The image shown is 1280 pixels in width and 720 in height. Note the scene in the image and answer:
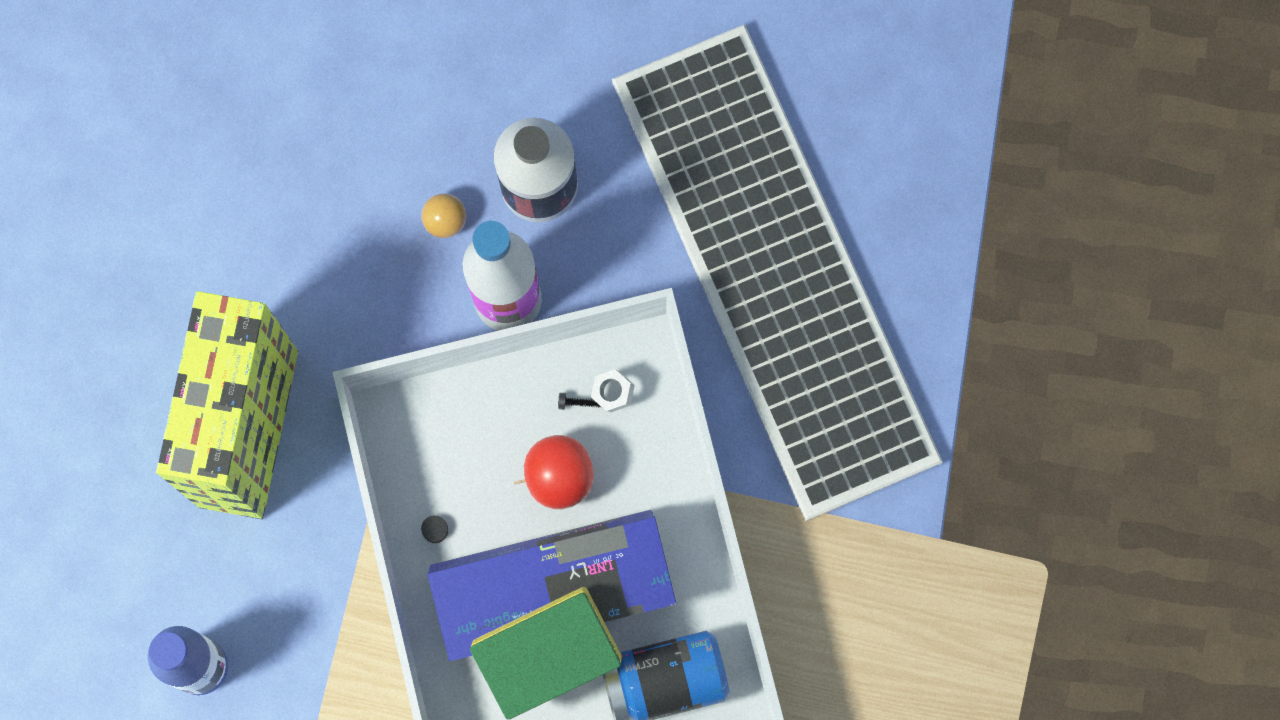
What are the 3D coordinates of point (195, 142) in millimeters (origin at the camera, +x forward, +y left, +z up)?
(2516, 400, 196)

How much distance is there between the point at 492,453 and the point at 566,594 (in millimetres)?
165

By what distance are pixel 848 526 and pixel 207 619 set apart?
1.852 ft

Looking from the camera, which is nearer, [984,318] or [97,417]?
[97,417]

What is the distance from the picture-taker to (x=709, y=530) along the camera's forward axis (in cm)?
243.9

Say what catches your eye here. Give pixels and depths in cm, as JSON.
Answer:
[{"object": "keyboard", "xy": [776, 273], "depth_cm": 247.1}, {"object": "bolt", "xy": [575, 402], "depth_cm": 245.2}]

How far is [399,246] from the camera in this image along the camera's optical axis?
2495mm

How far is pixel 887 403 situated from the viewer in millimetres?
2447

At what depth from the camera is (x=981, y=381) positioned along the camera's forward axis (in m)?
3.38

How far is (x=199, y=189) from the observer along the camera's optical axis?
2508mm

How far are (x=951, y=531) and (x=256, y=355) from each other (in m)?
1.29

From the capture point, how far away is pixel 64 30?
253.8 centimetres

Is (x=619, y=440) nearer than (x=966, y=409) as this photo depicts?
Yes

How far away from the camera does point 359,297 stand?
97.91 inches

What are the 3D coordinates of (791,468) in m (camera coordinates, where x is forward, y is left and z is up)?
(2.437, -0.132, -0.095)

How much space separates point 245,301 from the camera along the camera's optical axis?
2.28 meters

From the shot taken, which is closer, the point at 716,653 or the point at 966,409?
the point at 716,653

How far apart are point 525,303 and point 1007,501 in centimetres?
111.9
